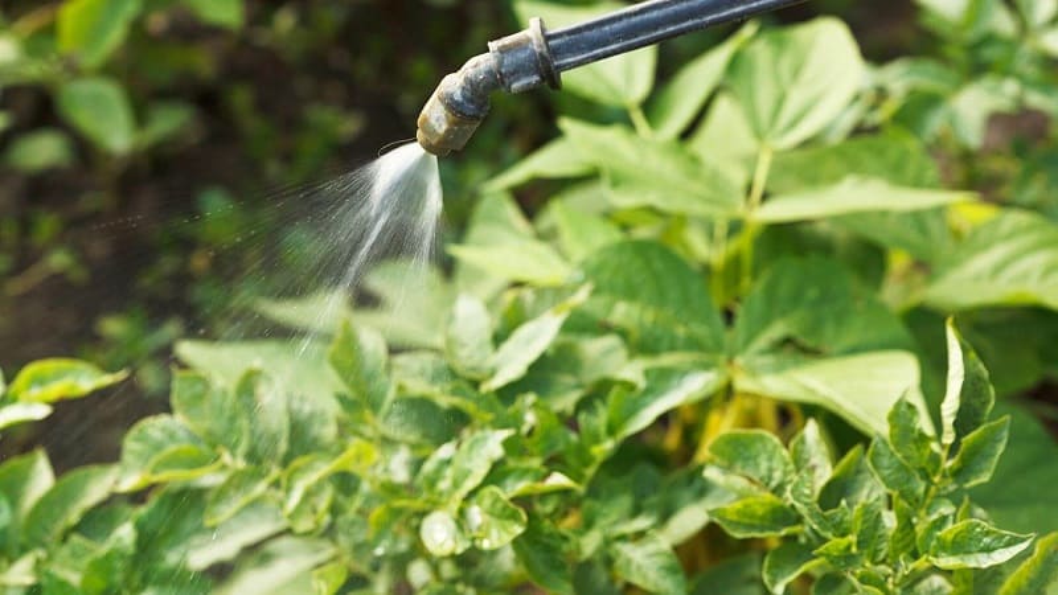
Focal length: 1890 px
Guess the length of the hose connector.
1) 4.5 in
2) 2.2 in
2

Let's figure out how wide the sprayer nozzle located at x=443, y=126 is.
0.8 in

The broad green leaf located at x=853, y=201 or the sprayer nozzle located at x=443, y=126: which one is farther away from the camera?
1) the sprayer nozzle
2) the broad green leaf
2

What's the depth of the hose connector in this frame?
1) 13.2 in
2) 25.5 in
2

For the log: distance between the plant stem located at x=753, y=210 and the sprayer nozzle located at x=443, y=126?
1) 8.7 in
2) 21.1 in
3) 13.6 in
1

